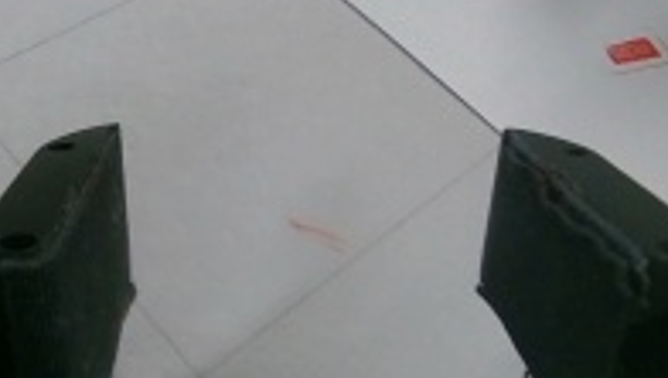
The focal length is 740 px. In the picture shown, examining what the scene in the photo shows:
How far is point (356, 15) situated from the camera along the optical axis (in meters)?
0.205

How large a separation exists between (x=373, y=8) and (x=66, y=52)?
0.082 meters

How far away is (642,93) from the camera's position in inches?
8.13

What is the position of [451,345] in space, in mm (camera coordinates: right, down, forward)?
(24, 32, 153)

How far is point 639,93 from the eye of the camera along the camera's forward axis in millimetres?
206

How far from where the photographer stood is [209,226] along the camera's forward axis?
158 millimetres

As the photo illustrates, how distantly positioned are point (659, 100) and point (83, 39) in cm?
15.0

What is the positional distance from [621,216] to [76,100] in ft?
0.419

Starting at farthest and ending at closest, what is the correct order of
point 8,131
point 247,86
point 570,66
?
point 570,66
point 247,86
point 8,131

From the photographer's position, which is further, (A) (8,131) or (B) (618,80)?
(B) (618,80)

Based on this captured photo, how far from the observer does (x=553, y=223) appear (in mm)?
95

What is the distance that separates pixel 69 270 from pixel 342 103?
0.375 feet

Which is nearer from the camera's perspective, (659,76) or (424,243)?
(424,243)

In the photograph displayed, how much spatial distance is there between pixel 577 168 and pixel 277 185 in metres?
0.081

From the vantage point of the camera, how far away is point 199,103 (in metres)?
0.177

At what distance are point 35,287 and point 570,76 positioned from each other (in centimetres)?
16.6

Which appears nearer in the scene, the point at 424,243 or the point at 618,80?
the point at 424,243

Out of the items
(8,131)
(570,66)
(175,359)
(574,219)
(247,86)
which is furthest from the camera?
(570,66)

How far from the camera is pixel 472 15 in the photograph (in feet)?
0.697

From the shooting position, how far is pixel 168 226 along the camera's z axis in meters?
0.156

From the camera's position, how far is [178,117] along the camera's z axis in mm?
174

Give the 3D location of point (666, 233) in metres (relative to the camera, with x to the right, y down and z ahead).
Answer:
(0.036, 0.005, 0.084)

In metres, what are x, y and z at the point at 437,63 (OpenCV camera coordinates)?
(0.026, -0.032, 0.199)
